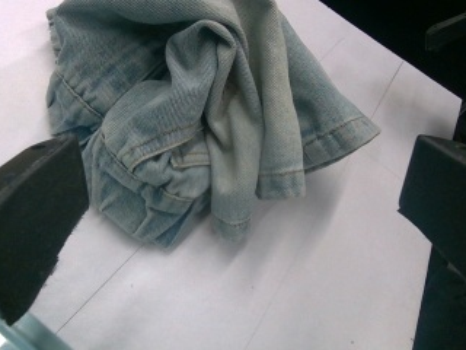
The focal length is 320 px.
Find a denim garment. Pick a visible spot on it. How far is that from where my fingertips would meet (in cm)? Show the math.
Where the fingertips would meet: pixel (238, 161), depth ~ 10.8 cm
Denim garment: pixel (223, 124), depth ~ 20.4 cm
Forward = object depth - fingertip depth = 20.4 - 10.8 = 9.6 cm
Right of the fingertips ~ -0.5 cm
Down from the fingertips ~ -2.8 cm
Total distance = sqrt(forward**2 + right**2 + down**2) = sqrt(9.6**2 + (-0.5)**2 + (-2.8)**2) = 10.0 cm
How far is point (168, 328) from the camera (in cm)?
18.6
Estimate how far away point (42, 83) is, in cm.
24.6
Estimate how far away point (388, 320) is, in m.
0.24
